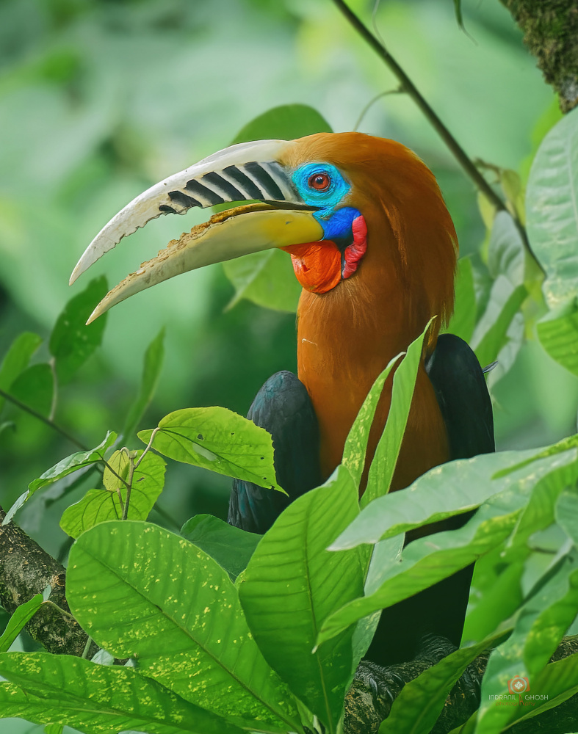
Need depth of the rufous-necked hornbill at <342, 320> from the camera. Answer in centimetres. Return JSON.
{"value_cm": 99.6}
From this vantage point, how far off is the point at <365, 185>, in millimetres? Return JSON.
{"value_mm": 991}
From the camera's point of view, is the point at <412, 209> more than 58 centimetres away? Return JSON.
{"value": true}
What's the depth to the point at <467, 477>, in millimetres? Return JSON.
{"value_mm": 577}
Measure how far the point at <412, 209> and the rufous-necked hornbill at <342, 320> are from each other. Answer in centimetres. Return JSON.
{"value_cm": 12.3}
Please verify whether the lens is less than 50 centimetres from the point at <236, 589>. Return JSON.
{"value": false}
